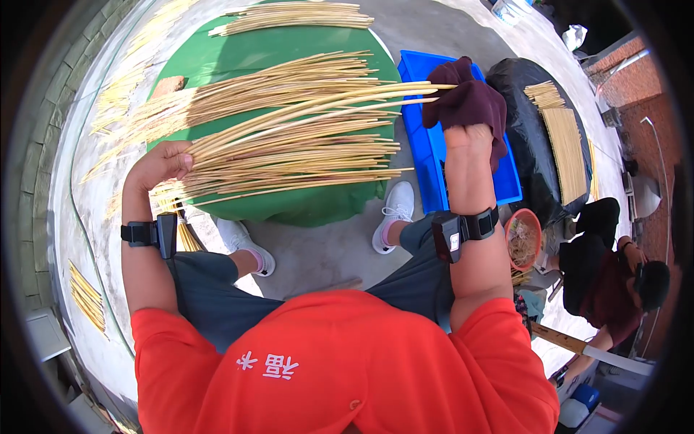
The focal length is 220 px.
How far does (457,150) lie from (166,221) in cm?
40.9

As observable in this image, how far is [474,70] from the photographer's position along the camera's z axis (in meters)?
0.72

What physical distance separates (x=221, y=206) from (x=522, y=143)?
43.33 inches

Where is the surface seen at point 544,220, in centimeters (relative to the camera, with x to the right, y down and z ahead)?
(98.2, 3.2, 78.8)

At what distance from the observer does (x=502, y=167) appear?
0.73m

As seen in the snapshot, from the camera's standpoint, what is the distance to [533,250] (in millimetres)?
757

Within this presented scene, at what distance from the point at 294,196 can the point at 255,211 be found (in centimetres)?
11.4

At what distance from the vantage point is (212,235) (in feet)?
2.27

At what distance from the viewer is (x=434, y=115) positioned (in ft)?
0.89

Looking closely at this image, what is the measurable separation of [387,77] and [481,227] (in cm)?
57.3

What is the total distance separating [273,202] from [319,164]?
0.499ft

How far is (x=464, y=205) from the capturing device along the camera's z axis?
254 mm

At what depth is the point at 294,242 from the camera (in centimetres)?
73.8

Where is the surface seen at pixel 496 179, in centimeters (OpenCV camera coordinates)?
(60.5, -14.1, 75.5)

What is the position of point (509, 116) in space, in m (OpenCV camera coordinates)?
(0.674, -0.408, 0.680)

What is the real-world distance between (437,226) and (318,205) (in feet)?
1.42

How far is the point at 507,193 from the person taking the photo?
71.6 centimetres

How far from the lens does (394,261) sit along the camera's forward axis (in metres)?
0.76
